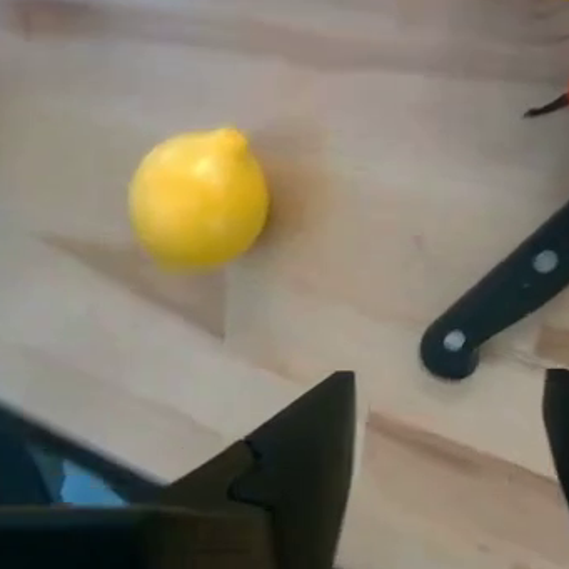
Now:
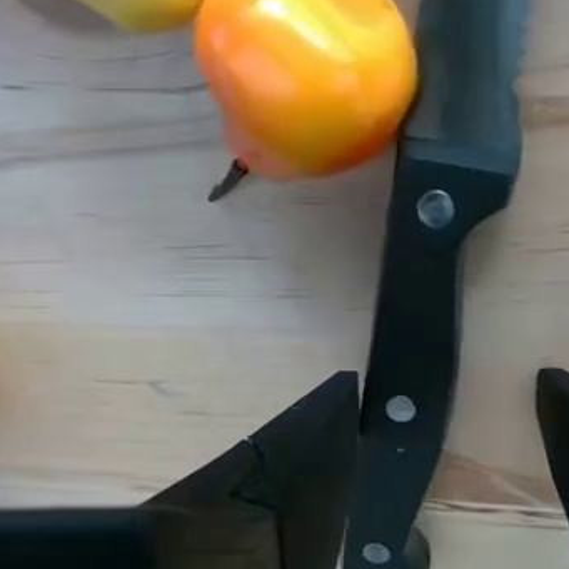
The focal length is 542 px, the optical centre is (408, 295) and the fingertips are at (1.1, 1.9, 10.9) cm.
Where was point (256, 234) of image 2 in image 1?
[544, 145]
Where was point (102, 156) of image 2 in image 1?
[471, 75]
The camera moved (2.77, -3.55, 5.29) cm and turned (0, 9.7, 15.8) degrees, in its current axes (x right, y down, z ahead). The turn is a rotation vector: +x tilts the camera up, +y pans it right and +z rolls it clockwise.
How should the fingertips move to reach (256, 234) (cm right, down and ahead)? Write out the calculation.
In image 1: (544, 145)
Lens distortion: small
With the camera's turn undone = (544, 145) rotated by (0, -9.7, -15.8) degrees = (406, 130)
Parallax in x = 406 − 256 = 150 px
Pixels from centre = 406 − 408 = -2 px
Depth = (focal length × move right − pixels from centre × move ahead) ÷ parallax = (542 × 2.77 − (-2) × 5.29) ÷ 150 = (1501.34 − (-10.58)) ÷ 150 = 1511.92 ÷ 150 = 10.1 cm
Right of the camera = (x − centre x) × depth ÷ focal length = (256 − 408) × 10.1 ÷ 542 = -2.8 cm
Down from the camera = (y − centre y) × depth ÷ focal length = (234 − 295) × 10.1 ÷ 542 = -1.1 cm
Offset = (right, down, depth) − fingertips = (-2.8, -1.1, 10.1) − (1.1, 1.9, 10.9) = (-3.9, -3.0, -0.8) cm
Would closing now pinch that exact spot? no
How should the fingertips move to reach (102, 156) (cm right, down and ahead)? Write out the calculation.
In image 1: (471, 75)
Lens distortion: small
With the camera's turn undone = (471, 75) rotated by (0, -9.7, -15.8) degrees = (318, 78)
Parallax in x = 318 − 102 = 216 px
Pixels from centre = 318 − 408 = -90 px
Depth = (focal length × move right − pixels from centre × move ahead) ÷ parallax = (542 × 2.77 − (-90) × 5.29) ÷ 216 = (1501.34 − (-476.1)) ÷ 216 = 1977.44 ÷ 216 = 9.2 cm
Right of the camera = (x − centre x) × depth ÷ focal length = (102 − 408) × 9.2 ÷ 542 = -5.2 cm
Down from the camera = (y − centre y) × depth ÷ focal length = (156 − 295) × 9.2 ÷ 542 = -2.4 cm
Offset = (right, down, depth) − fingertips = (-5.2, -2.4, 9.2) − (1.1, 1.9, 10.9) = (-6.3, -4.3, -1.7) cm
Would closing now pinch that exact spot? no
